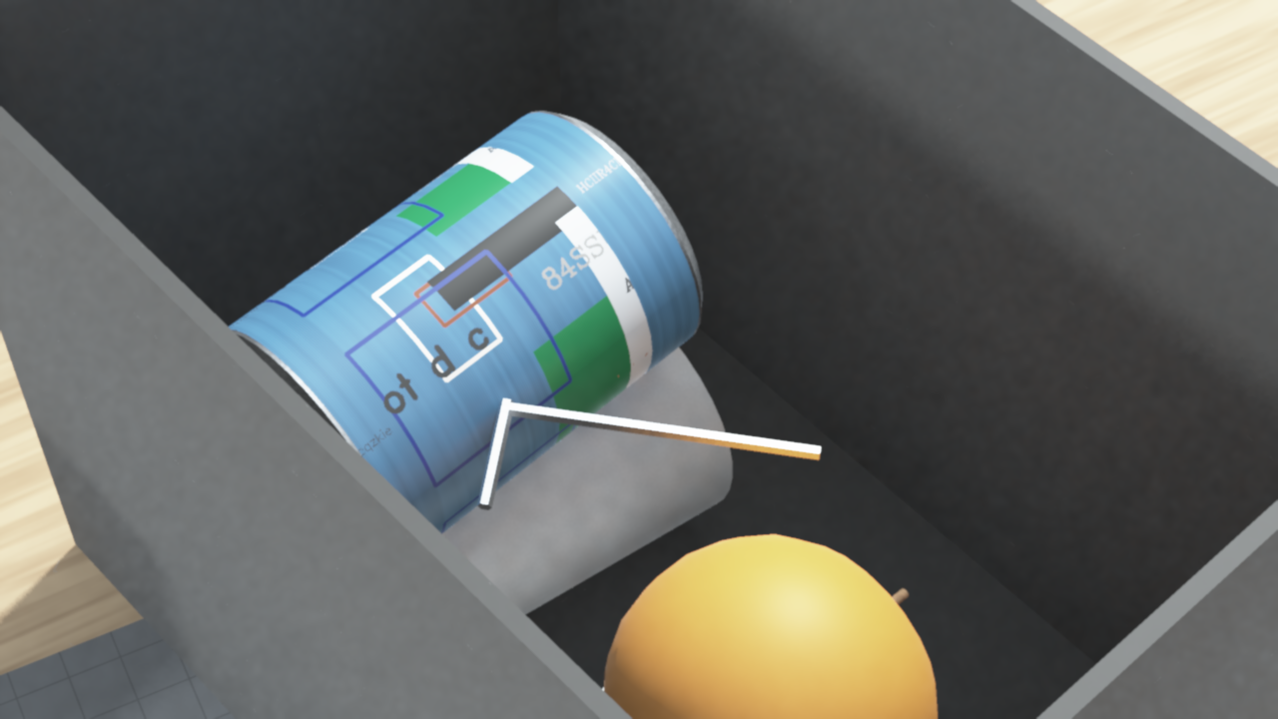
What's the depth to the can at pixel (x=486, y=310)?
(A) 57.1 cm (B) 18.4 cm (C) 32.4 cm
A
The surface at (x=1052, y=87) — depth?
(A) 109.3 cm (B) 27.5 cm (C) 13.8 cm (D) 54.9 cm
D
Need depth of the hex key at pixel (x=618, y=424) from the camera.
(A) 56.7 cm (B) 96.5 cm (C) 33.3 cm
A
